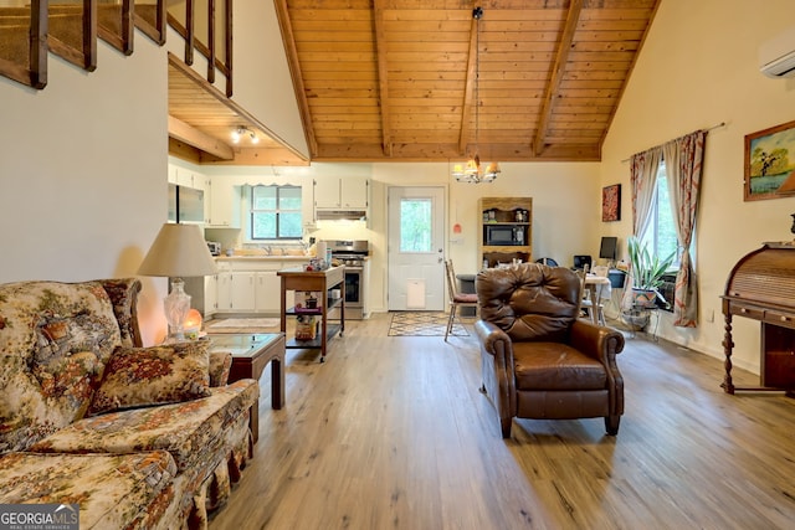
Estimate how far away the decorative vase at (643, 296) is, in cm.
475.8
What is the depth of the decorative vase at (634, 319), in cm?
507.0
